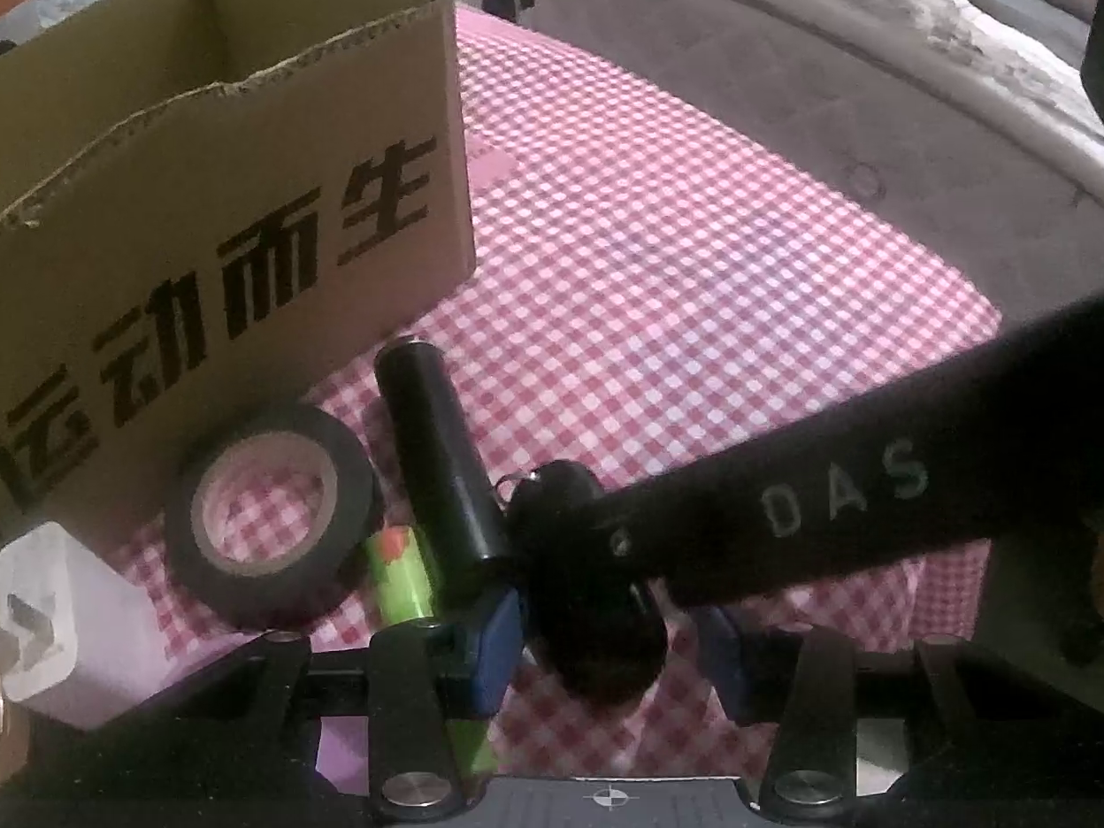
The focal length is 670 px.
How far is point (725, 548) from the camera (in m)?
0.100
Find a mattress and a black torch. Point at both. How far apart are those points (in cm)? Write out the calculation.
Mattress: pixel (831, 80), depth ≈ 48.5 cm
Black torch: pixel (445, 470), depth ≈ 16.6 cm
Gap in the image plane ≈ 38.5 cm
Depth gap = 48.5 - 16.6 = 31.9 cm
Total distance = sqrt(gap in the image plane^2 + depth gap^2) = sqrt(38.5^2 + 31.9^2) = 50.0 cm
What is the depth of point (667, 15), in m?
0.557
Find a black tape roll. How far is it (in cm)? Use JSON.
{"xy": [277, 517], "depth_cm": 17.6}
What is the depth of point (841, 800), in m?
0.060
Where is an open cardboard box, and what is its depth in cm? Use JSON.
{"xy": [170, 231], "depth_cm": 12.5}
